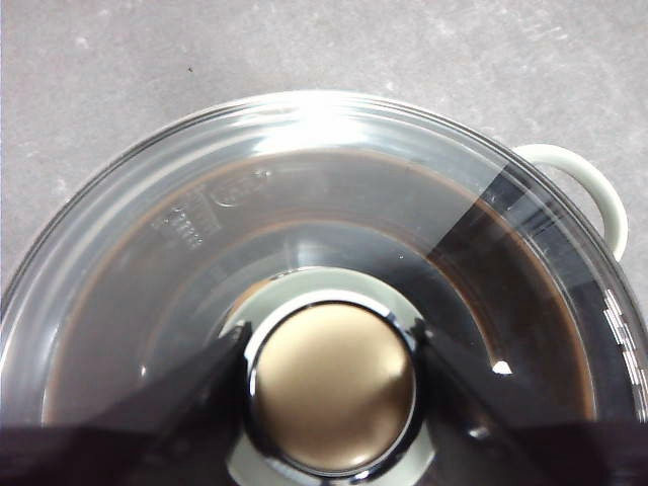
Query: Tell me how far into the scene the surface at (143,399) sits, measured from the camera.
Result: It's 8.8 centimetres away.
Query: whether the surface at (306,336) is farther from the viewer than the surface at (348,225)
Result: No.
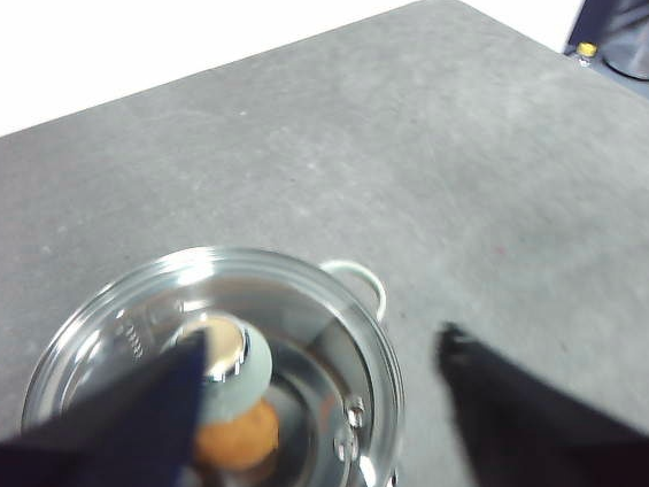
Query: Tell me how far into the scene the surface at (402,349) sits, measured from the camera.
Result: It's 52.9 centimetres away.
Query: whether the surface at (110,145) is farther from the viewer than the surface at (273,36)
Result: No.
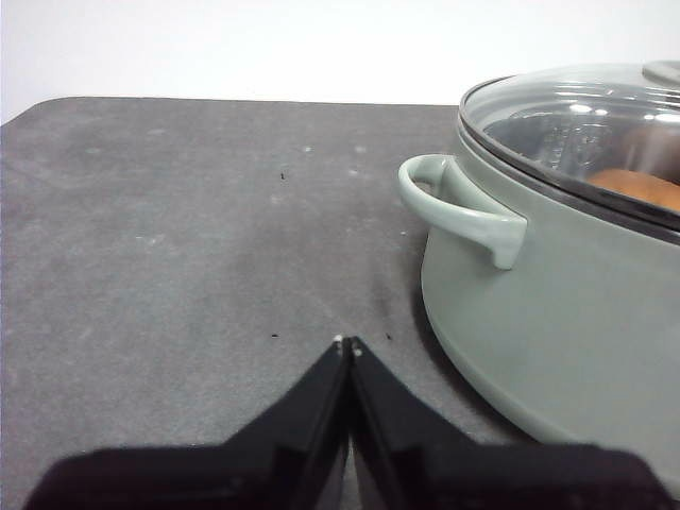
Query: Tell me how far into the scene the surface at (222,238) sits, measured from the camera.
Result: It's 40.1 centimetres away.
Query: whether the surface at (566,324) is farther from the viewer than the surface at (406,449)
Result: Yes.
